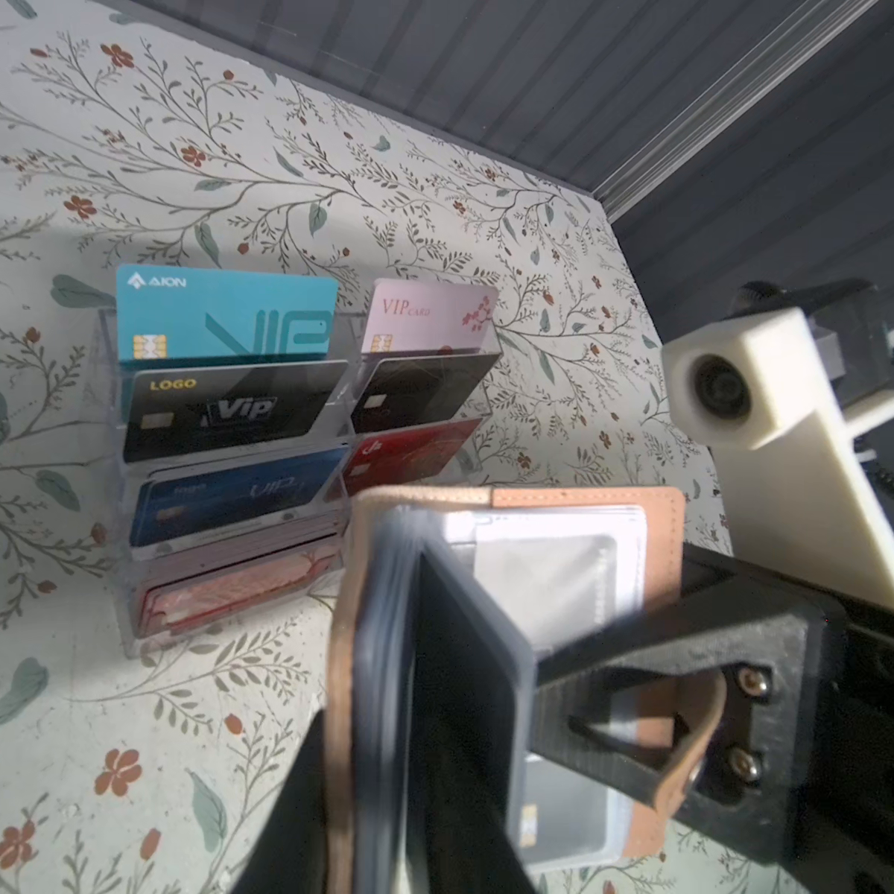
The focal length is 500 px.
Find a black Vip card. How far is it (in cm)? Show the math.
Position in the image: (207, 407)
Opposite edges: (128, 418), (334, 386)
Size in pixels = √((334 - 128)² + (418 - 386)²) = 208 px
True size ≈ 8.4 cm
Distance = focal length · true size / size in pixels = 500 · 8.4 / 208 = 20.2 cm
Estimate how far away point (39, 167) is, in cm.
27.6
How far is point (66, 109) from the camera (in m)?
0.297
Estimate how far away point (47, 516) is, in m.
0.222
